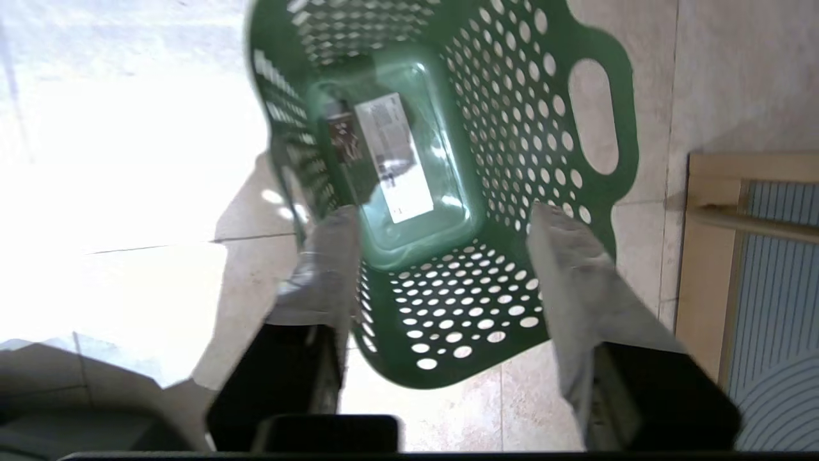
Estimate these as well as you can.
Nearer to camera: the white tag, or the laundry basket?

the laundry basket

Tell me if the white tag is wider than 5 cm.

yep

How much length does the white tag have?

about 20.3 cm

